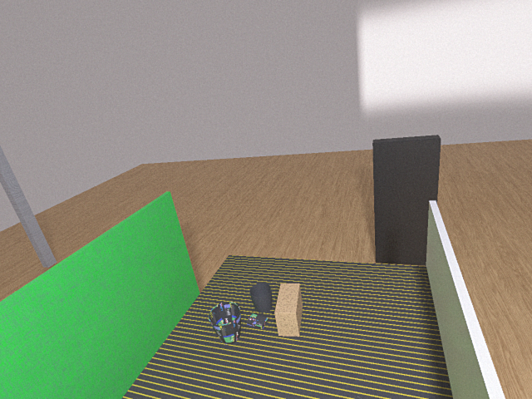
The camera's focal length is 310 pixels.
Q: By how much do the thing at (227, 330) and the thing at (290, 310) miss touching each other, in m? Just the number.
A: 0.107
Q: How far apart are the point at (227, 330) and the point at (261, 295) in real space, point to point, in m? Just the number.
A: 0.220
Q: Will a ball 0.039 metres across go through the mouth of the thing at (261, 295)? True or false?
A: true
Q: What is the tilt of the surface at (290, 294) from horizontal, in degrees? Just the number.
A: 0
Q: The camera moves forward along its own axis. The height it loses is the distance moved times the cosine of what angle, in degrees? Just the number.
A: 68
